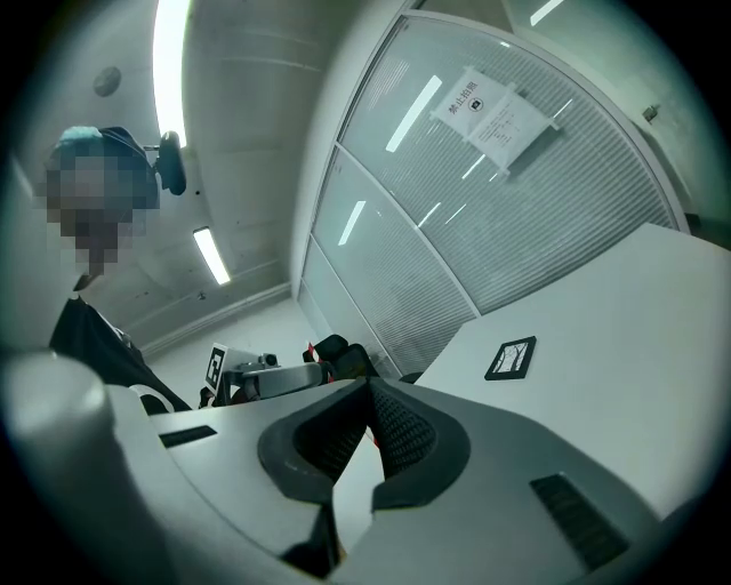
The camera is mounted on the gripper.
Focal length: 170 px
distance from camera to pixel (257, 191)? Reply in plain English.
That's 2.17 metres.
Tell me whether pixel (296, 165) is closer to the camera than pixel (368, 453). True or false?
false
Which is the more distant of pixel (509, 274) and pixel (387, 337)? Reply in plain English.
It would be pixel (387, 337).
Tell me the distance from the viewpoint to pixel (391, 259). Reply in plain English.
Maybe 1.25 metres.
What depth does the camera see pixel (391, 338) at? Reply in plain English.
1.59 metres from the camera.
